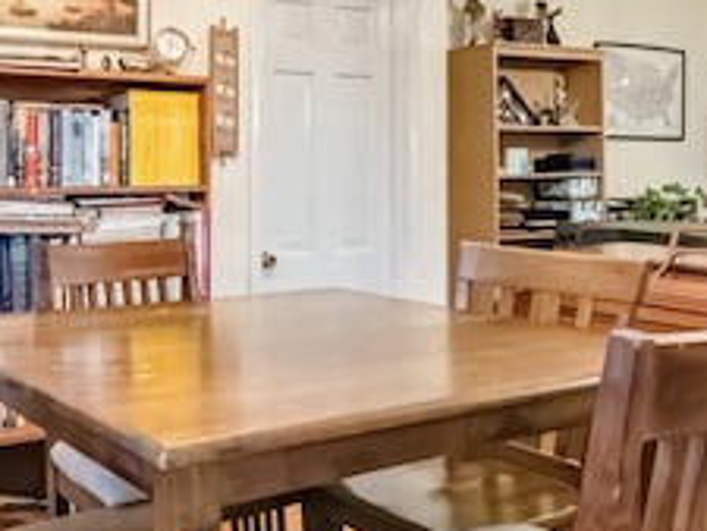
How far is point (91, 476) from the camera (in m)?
2.015
